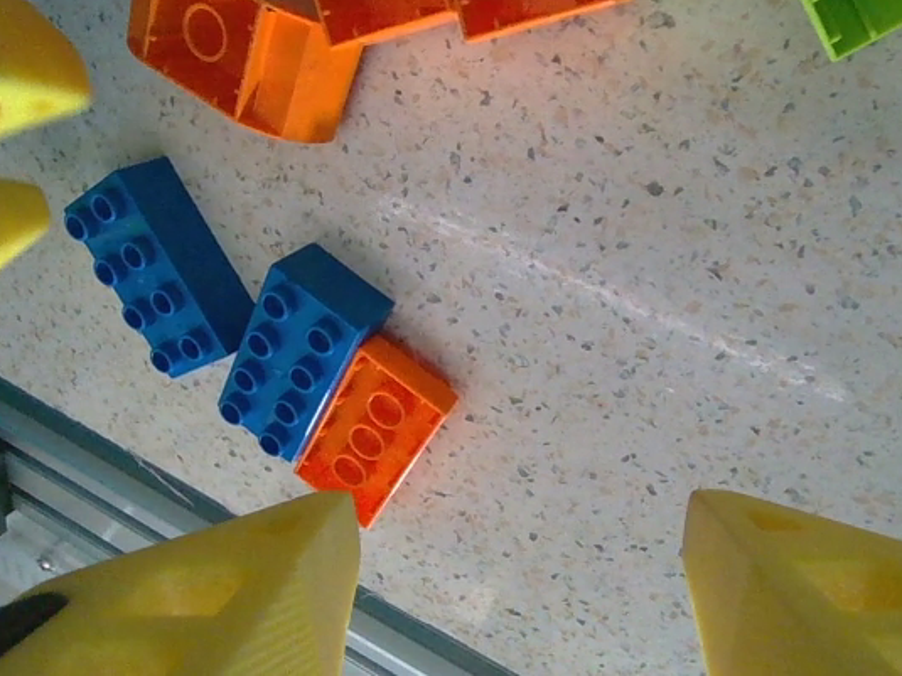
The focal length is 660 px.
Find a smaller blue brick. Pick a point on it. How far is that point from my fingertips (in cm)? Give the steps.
Where the fingertips would meet: at (519, 523), depth ≈ 9.3 cm
Smaller blue brick: at (314, 314), depth ≈ 18.1 cm
Ahead = object depth - fingertip depth = 18.1 - 9.3 = 8.8 cm
Right of the fingertips ≈ -5.5 cm
Down from the fingertips ≈ -2.5 cm
Total distance = √(ahead² + right² + down²) = √(8.8² + (-5.5)² + (-2.5)²) = 10.7 cm
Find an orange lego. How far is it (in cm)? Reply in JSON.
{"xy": [221, 26], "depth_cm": 15.4}
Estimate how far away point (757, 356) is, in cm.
15.9
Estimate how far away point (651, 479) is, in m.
0.185
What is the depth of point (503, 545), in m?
0.216
